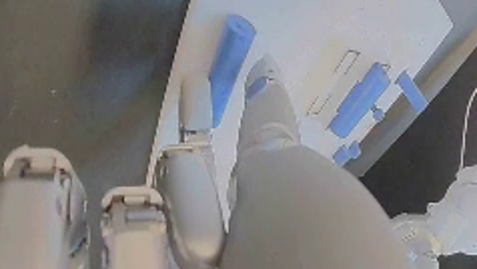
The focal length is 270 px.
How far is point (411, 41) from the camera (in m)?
0.25
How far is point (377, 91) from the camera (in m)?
0.20
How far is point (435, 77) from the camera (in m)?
0.47
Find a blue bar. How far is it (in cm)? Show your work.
Location: (375, 81)
Edge pixels: (333, 131), (385, 73)
Size in pixels = sqrt((385 - 333)^2 + (131 - 73)^2) = 78 px
Actual size: about 6.0 cm
Depth = focal length * actual size / size in pixels = 270 * 6.0 / 78 = 20.8 cm
